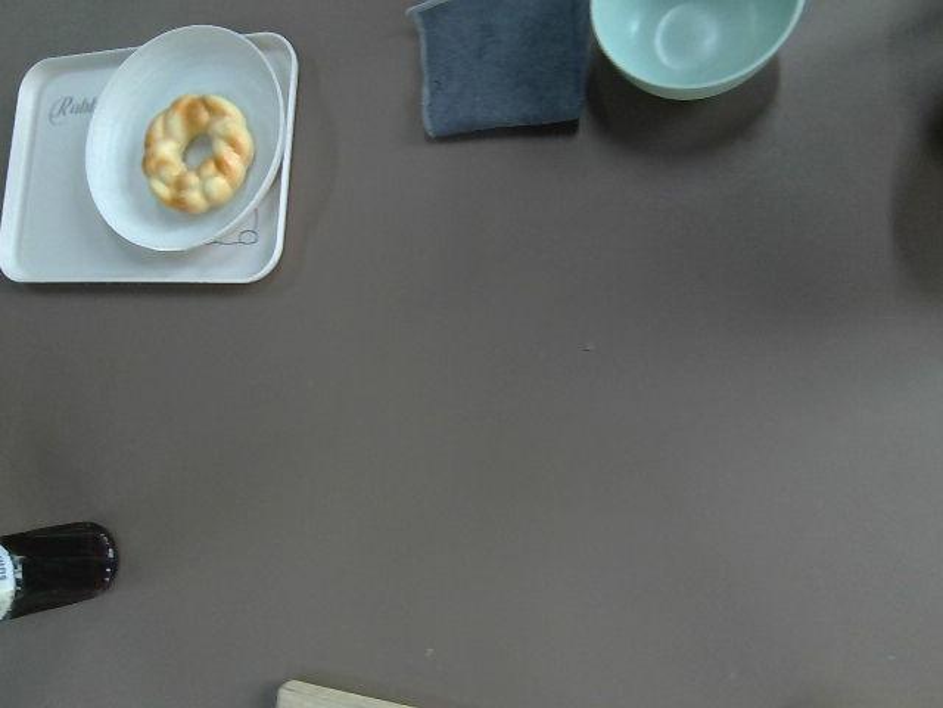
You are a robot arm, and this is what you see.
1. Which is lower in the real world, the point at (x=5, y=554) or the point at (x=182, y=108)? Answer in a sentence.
The point at (x=182, y=108) is lower.
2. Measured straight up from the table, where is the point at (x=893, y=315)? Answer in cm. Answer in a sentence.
It's 0.0 cm up.
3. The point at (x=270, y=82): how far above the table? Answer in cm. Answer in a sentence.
It's 2.2 cm up.
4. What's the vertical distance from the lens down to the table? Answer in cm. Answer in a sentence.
The camera is at 49.1 cm.
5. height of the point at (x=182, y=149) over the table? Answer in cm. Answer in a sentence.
Its height is 1.6 cm.
